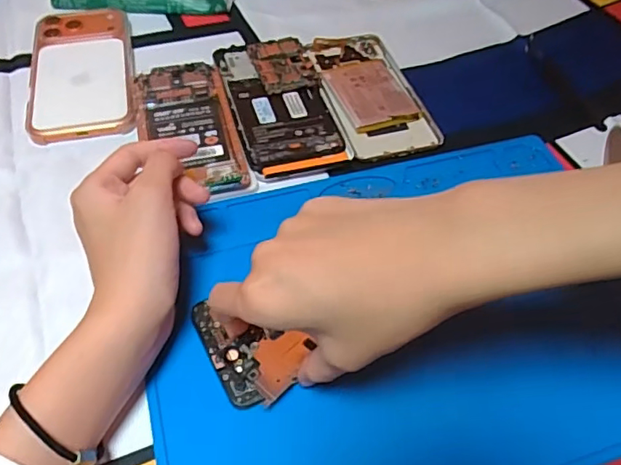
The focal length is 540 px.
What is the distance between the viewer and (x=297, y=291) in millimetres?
229

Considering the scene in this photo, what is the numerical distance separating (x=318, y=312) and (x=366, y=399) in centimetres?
9.5

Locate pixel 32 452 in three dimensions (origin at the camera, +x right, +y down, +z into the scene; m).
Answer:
(-0.118, 0.093, 0.230)

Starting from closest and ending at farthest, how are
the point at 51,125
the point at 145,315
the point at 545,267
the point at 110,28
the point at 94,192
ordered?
the point at 545,267 < the point at 145,315 < the point at 94,192 < the point at 51,125 < the point at 110,28

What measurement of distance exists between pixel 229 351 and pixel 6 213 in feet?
0.630

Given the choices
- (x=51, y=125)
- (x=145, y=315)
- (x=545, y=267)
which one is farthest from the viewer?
(x=51, y=125)

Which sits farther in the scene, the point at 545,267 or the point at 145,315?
the point at 145,315

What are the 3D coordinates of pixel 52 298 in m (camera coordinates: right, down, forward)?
(-0.158, 0.041, 0.332)

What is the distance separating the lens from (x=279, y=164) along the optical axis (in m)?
0.392

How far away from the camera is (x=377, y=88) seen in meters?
0.458

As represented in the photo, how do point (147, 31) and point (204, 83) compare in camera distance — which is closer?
point (204, 83)

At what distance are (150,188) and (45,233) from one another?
122 millimetres

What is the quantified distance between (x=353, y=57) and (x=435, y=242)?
335mm

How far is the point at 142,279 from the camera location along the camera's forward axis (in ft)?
0.891

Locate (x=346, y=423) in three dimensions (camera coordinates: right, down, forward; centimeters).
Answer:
(1.9, 10.3, 29.2)

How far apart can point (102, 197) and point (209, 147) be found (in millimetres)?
116

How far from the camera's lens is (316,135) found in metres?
0.406

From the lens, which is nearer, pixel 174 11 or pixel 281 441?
pixel 281 441

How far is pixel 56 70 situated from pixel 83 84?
0.029 m

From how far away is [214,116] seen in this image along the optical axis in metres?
0.416

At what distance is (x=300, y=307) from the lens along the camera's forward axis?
23.0 cm

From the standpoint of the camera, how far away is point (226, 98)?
42.9 cm

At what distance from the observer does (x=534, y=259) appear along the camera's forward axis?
0.193 meters
